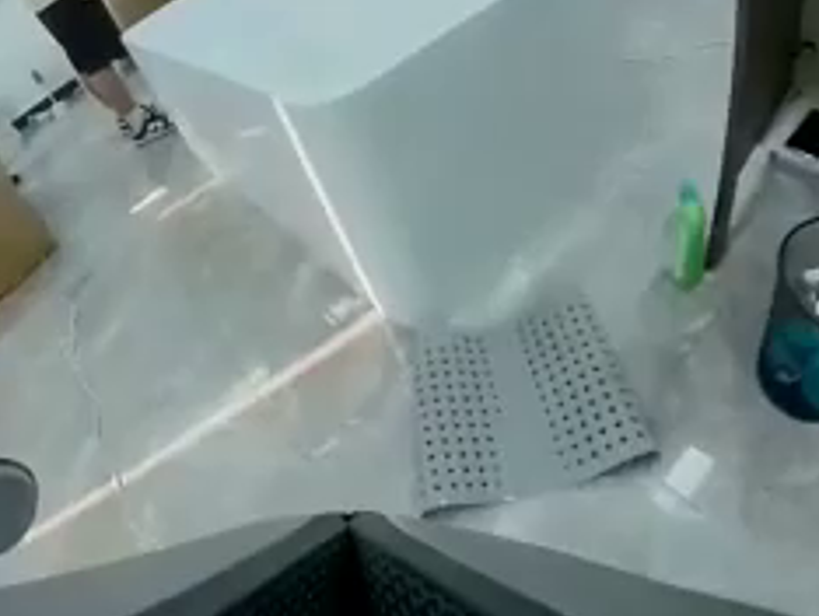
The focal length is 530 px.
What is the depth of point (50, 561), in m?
1.03
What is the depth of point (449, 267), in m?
1.04
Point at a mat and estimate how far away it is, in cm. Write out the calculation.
Pixel: (519, 400)
Edges: (413, 431), (626, 372)
Size in the image = √((626 - 413)² + (431 - 372)²) = 221 px
Physical size ≈ 38.2 cm
Distance from the camera = focal length · physical size / size in the image = 530 · 38.2 / 221 = 91.6 cm
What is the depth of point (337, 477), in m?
0.96
